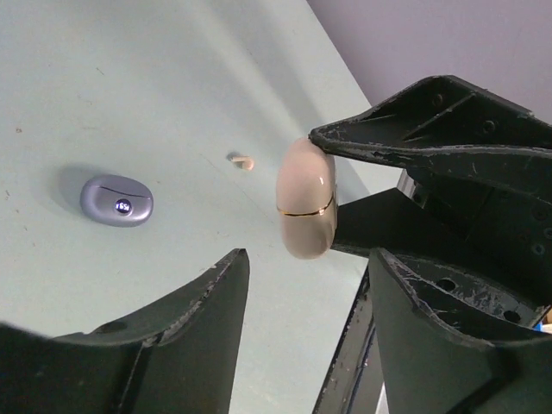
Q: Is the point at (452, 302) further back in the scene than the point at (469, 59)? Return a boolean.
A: false
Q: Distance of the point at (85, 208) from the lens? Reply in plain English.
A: Looking through the camera, the point at (85, 208) is about 348 mm away.
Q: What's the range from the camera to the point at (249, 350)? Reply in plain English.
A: The depth of the point at (249, 350) is 443 mm.
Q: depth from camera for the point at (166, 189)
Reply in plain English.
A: The range from the camera to the point at (166, 189) is 422 mm.
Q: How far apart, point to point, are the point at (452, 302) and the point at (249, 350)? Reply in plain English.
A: From the point at (452, 302) to the point at (249, 350) it is 393 mm.
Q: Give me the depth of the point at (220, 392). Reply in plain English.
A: Measured from the camera, the point at (220, 392) is 103 mm away.
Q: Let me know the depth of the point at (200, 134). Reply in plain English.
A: The distance from the camera to the point at (200, 134) comes out to 471 mm.
